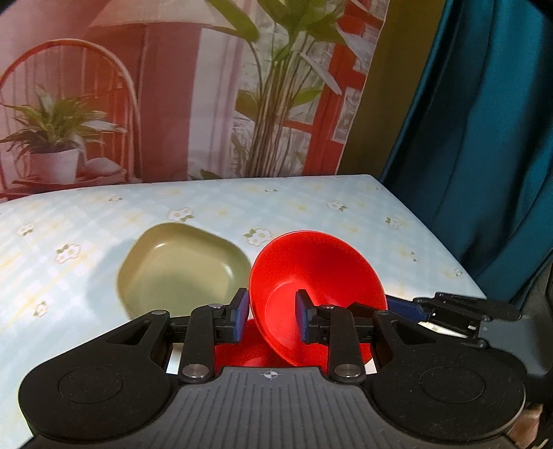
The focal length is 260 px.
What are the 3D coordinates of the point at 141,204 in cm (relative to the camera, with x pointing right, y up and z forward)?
(-23.1, 5.0, 41.5)

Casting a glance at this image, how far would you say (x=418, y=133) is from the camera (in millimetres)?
615

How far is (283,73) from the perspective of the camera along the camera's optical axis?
464mm

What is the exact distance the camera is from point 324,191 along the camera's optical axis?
0.563 meters

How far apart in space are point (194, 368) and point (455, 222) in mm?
596

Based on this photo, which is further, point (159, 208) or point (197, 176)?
point (197, 176)

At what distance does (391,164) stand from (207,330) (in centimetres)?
85.5

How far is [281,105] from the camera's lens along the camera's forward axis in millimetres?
517

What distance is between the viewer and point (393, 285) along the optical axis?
1.246ft

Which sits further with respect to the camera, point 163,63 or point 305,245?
point 163,63

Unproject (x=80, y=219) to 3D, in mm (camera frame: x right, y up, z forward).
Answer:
(-328, 23, 354)

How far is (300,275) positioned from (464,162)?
465 mm

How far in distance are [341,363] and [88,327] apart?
29.8 cm

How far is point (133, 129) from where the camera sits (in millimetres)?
454

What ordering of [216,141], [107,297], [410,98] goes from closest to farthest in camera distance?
[107,297] → [216,141] → [410,98]

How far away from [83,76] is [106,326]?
0.459 meters

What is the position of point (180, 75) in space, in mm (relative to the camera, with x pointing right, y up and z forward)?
(-176, 306, 411)

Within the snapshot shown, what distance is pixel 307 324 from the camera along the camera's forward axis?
10.8 centimetres

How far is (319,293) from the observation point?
0.220 metres

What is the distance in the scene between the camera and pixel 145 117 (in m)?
0.447

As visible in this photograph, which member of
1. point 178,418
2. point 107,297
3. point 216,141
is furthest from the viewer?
point 216,141

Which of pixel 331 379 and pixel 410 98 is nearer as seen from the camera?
pixel 331 379

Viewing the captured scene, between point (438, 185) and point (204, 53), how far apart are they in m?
0.578
